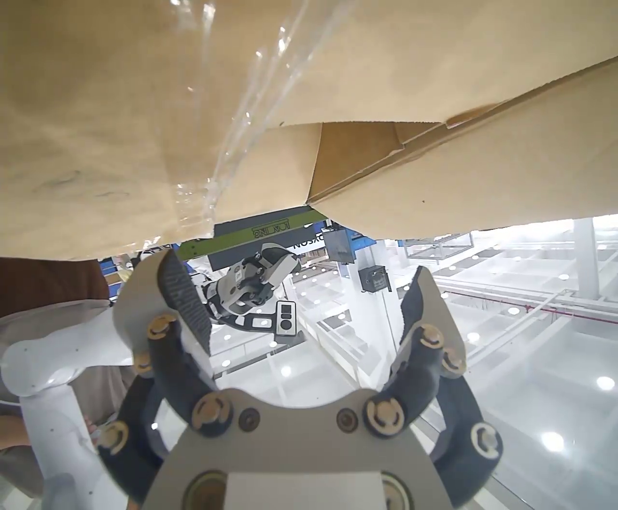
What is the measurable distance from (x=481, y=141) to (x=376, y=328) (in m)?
6.229

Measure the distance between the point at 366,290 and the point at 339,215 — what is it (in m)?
5.429

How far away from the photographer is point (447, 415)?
0.072 metres

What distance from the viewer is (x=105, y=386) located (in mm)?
736

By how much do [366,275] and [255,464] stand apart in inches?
221.38

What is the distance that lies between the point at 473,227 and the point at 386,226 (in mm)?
89

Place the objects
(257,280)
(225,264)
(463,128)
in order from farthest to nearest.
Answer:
(225,264)
(257,280)
(463,128)

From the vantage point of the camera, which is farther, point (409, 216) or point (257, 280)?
point (257, 280)

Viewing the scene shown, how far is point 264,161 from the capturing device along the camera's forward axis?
0.219 metres

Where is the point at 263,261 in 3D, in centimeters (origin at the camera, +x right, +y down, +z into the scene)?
(-5.0, 0.4, 31.0)

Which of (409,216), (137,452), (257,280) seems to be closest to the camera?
(137,452)

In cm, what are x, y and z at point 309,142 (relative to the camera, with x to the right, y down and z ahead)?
(0.9, -11.5, 22.6)

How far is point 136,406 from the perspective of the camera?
2.81 inches

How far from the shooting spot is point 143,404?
72 millimetres

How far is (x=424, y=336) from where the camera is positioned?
0.079m

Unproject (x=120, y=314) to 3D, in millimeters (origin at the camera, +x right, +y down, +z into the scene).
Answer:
(-66, 20, 82)

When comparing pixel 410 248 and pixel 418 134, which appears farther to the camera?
pixel 410 248

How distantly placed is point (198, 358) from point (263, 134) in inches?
7.45

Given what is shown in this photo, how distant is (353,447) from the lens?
0.055 metres

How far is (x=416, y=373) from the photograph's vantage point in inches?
2.69

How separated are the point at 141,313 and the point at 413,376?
0.312ft

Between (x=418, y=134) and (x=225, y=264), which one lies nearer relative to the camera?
(x=418, y=134)

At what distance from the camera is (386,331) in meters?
5.766
